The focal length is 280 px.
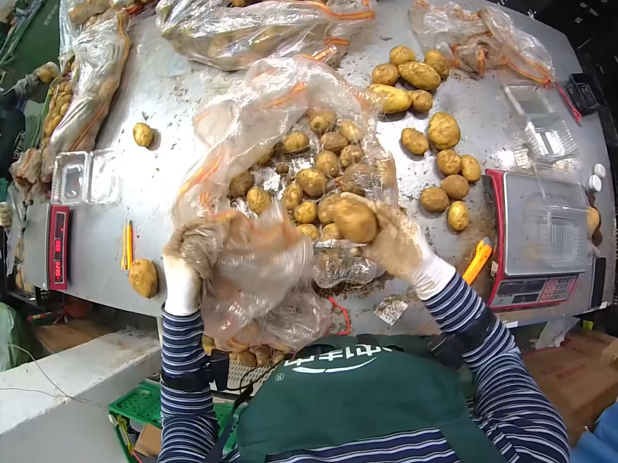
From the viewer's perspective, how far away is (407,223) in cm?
33.0

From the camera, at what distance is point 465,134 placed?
58.6 cm

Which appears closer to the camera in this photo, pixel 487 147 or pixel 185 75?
pixel 487 147

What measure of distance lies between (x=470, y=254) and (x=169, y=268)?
2.004 feet

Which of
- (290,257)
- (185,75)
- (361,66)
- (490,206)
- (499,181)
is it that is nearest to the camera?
(290,257)

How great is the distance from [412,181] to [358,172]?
0.468 feet

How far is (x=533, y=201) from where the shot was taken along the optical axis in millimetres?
453

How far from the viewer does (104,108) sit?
0.659m

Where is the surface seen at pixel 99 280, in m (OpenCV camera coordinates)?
(-0.664, 0.149, 0.674)

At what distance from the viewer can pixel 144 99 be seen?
696 millimetres

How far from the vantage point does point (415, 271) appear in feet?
1.121

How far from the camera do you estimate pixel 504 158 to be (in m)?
0.564

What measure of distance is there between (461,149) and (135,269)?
859mm

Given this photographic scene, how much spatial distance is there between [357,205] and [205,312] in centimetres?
28.2

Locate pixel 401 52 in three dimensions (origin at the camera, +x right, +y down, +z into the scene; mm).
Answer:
(226, -450, 554)

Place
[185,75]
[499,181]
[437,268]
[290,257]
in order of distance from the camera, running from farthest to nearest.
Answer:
[185,75]
[499,181]
[290,257]
[437,268]

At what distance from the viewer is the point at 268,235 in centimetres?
44.2

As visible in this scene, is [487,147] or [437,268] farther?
[487,147]

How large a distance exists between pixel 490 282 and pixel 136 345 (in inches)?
65.80

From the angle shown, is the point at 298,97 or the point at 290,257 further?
the point at 298,97

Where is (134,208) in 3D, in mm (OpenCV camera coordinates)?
(-505, -68, 677)

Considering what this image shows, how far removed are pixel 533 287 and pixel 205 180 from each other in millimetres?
799

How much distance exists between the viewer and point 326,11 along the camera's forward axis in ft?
1.614
